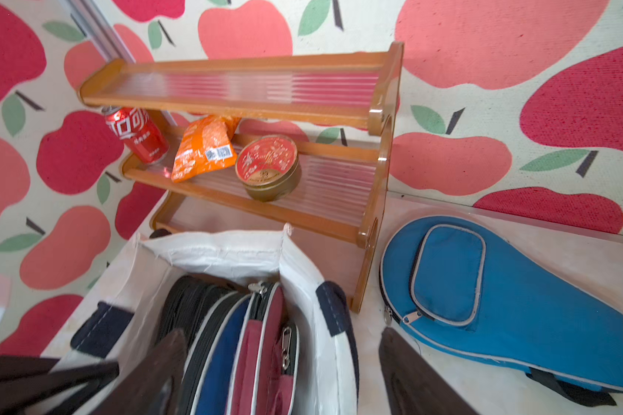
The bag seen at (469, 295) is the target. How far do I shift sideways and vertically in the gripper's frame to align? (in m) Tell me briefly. Shift 0.260 m right and 0.173 m down.
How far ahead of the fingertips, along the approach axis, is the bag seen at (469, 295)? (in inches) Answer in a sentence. In the pointing direction, the distance still to close between the jaws and the bag seen at (469, 295) is 7.6 in.
